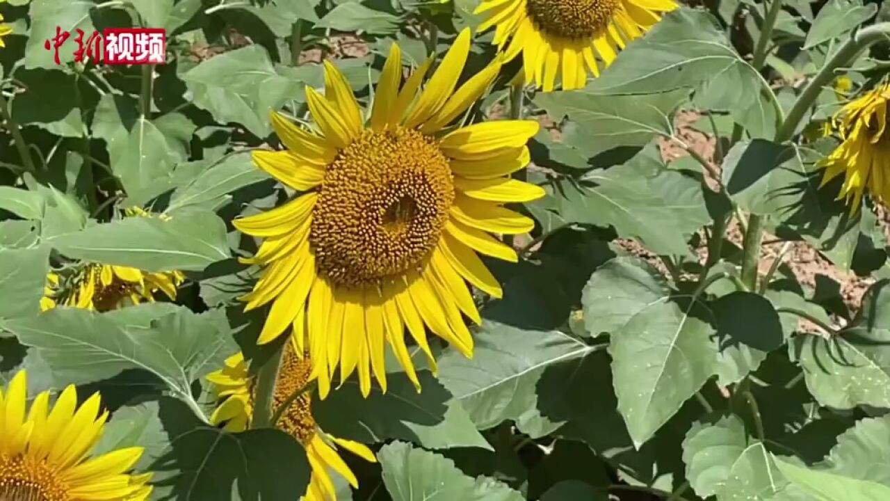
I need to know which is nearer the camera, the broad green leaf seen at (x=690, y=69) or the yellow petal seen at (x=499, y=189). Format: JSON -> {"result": "yellow petal"}
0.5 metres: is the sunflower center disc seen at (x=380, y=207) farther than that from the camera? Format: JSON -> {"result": true}
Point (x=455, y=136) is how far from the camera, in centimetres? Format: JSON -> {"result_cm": 91.2}
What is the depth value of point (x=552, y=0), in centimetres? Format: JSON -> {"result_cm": 122.0}
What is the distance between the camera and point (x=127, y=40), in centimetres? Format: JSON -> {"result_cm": 139.0}
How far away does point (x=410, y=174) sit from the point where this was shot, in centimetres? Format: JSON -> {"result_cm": 91.2}
